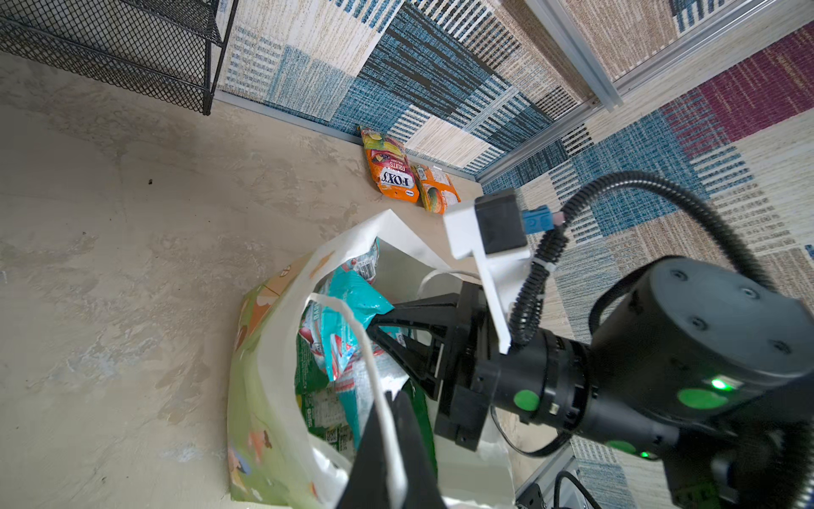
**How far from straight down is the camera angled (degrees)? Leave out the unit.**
47

